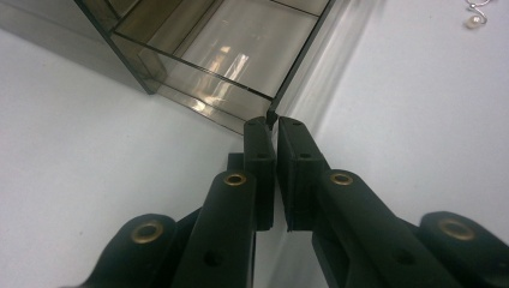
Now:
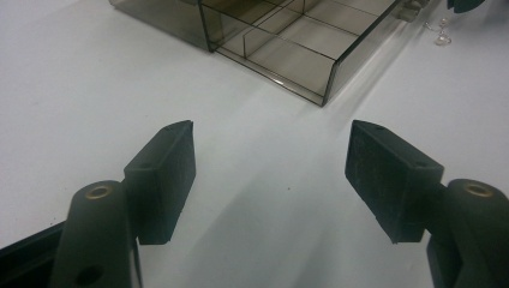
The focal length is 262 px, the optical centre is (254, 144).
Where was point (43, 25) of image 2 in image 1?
out of view
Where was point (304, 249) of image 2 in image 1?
out of view
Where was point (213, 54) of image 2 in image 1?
[155, 94]
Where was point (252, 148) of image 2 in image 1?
hidden
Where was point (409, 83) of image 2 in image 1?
[441, 106]
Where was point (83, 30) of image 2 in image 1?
out of view
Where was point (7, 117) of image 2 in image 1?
out of view
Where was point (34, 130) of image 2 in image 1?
out of view
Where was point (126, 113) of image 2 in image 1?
[49, 233]
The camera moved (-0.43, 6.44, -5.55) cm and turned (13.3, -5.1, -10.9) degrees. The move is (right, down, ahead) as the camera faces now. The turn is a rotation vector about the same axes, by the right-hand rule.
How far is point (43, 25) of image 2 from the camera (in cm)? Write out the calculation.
Match in image 1: out of view, so can't triangulate
Depth: about 23.3 cm
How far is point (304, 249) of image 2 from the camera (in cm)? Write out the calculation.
Match in image 1: out of view, so can't triangulate
Depth: about 10.7 cm
